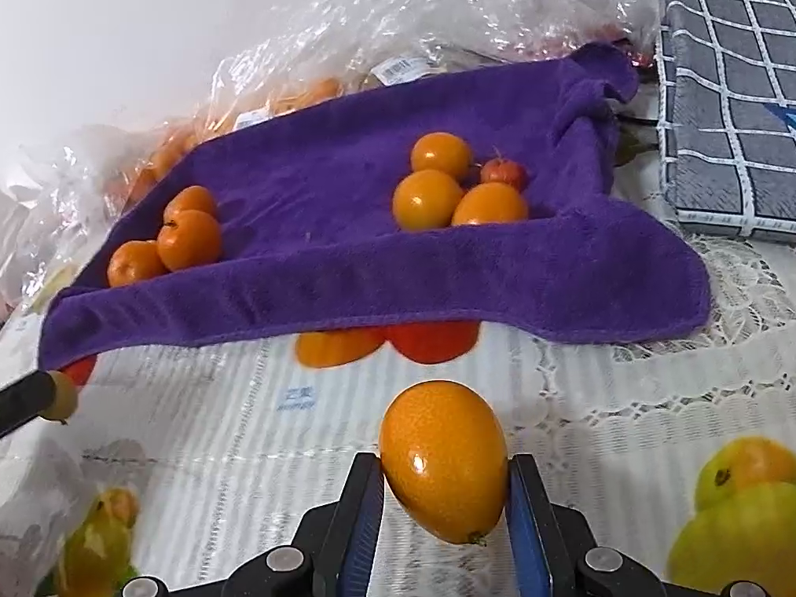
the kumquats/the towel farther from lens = The towel.
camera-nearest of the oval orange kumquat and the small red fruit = The oval orange kumquat.
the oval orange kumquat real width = 0.03 meters.
